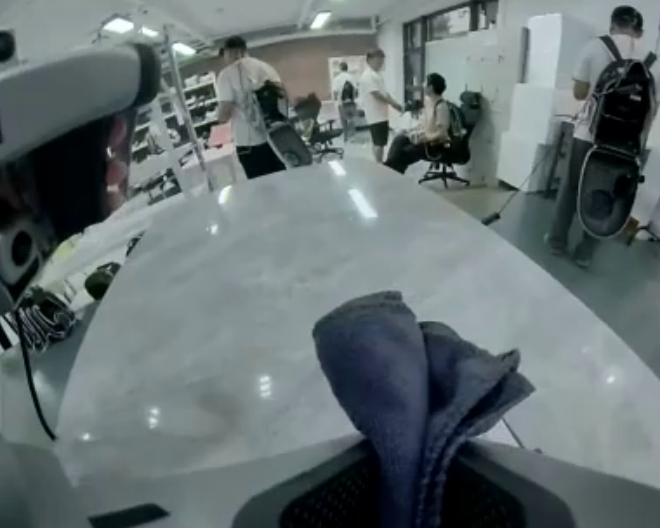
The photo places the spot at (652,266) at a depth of 97cm.
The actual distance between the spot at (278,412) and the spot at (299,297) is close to 14cm.
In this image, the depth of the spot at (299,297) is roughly 33cm.
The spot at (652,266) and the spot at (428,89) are 260cm apart.
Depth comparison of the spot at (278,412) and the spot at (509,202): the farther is the spot at (509,202).
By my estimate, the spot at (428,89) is 239cm from the camera.
